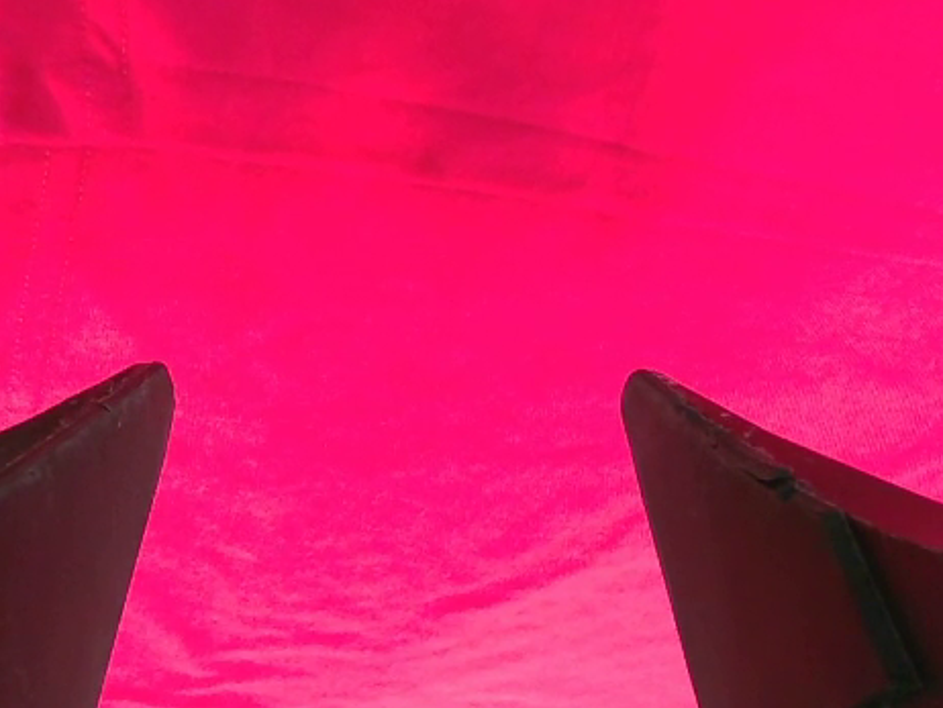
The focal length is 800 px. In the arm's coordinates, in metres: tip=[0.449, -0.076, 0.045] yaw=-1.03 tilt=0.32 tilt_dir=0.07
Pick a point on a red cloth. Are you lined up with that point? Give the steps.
Red cloth: at (411, 113)
Spot straight below the gripper: (378, 295)
Gap right in the picture ≈ 0.006 m
Gap up in the picture ≈ 0.042 m
Picture right, in the arm's axes = (cos(yaw), sin(yaw)) = (cos(-1.03), sin(-1.03)) = (0.515, -0.857)
Picture up, in the arm's axes = (-sin(yaw), cos(yaw)) = (0.857, 0.515)
Move = gap right × picture right + gap up × picture up = 0.006 × (0.515, -0.857) + 0.042 × (0.857, 0.515) = (0.039, 0.016) m
New position = tip + move = (0.449, -0.076) + (0.039, 0.016) = (0.488, -0.060) m
Distance to move = √(0.039² + 0.016²) = 0.042 m
Lined up (within 0.02 m)? 0.042 ≥ 0.02, so no
